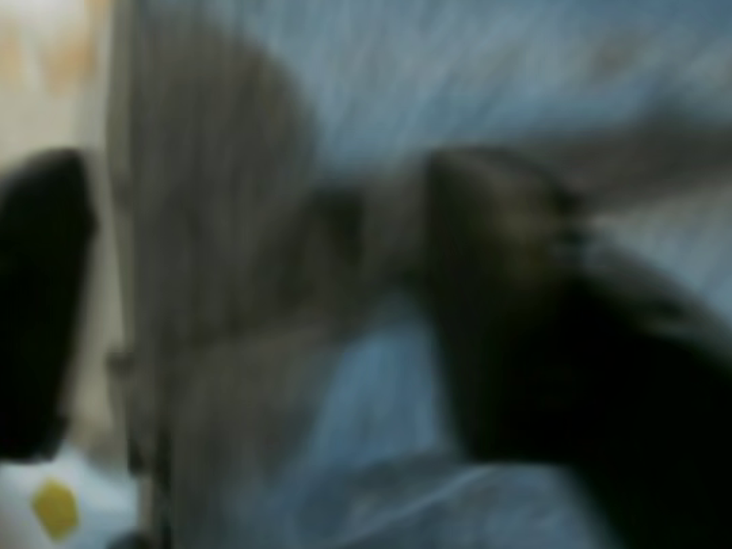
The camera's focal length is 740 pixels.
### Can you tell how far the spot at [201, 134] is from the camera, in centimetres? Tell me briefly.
I'd estimate 14.2 centimetres.

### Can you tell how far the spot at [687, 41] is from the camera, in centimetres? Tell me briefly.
The spot at [687, 41] sits about 15.0 centimetres away.

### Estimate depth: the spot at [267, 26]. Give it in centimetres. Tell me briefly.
13.8 centimetres, roughly.

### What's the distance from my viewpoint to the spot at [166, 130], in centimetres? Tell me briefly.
That's 14.1 centimetres.

